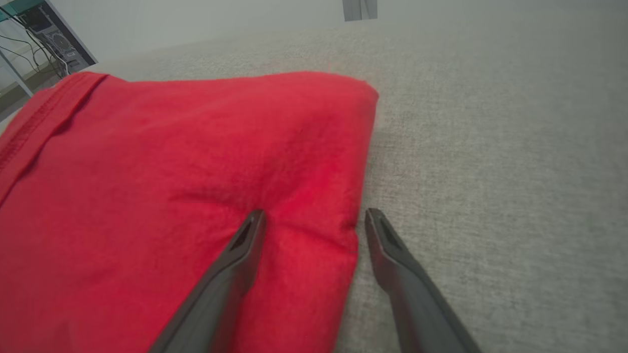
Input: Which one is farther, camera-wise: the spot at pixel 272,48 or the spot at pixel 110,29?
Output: The spot at pixel 110,29.
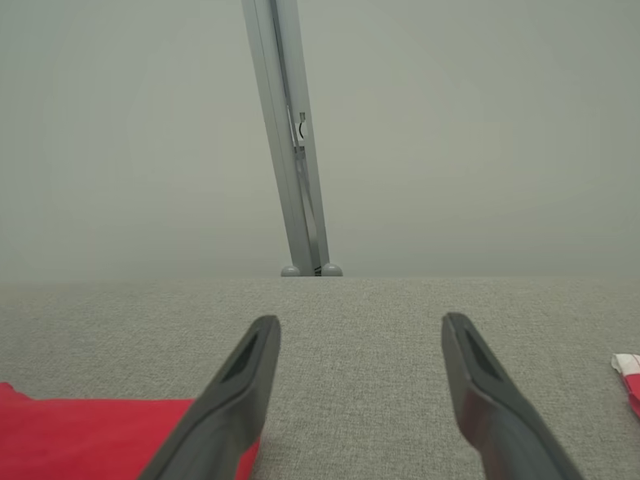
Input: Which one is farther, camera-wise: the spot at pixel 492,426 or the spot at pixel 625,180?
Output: The spot at pixel 625,180.
